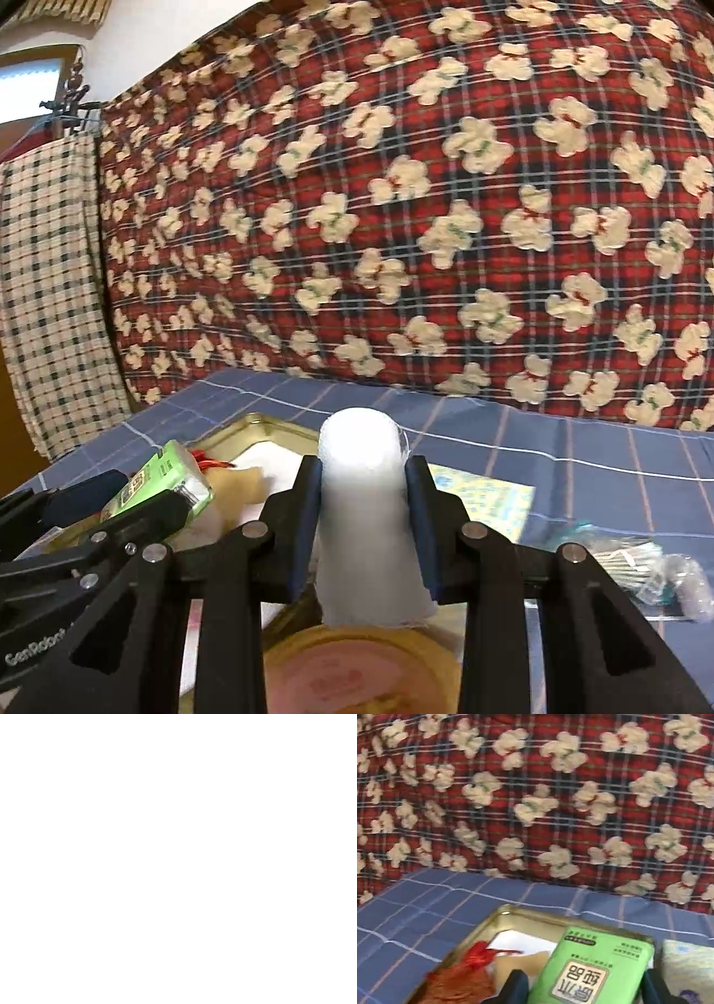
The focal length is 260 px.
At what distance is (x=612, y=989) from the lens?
0.095m

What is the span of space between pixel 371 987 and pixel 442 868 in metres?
0.380

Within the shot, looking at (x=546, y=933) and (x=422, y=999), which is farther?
(x=546, y=933)

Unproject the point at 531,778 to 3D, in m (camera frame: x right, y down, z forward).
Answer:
(-0.011, -0.140, 0.442)

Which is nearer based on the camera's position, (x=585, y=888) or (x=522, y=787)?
(x=522, y=787)

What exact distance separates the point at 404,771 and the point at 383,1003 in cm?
46.8

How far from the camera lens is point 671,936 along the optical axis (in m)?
0.354

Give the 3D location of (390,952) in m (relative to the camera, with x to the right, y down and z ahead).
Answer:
(-0.200, 0.111, 0.294)

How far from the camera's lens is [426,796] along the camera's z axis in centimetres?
52.1

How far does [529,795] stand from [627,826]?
0.180 m

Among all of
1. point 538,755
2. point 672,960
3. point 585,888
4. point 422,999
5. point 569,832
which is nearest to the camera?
point 422,999

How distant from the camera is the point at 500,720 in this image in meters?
0.425

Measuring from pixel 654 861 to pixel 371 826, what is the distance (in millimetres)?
700

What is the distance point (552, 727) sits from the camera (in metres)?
0.408

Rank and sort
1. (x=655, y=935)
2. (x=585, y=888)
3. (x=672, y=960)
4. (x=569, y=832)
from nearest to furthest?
(x=672, y=960) → (x=655, y=935) → (x=569, y=832) → (x=585, y=888)

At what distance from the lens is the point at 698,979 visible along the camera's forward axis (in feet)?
0.626

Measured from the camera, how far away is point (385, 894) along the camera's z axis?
45.1cm

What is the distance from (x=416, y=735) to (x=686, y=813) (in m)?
0.554

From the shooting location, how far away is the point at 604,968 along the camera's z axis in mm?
105

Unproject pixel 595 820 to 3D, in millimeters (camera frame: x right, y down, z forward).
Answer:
(101, -68, 439)

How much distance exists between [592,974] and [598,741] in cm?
38.7

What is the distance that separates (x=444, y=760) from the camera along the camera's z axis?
1.558 feet

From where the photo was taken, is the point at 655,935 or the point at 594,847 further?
the point at 594,847
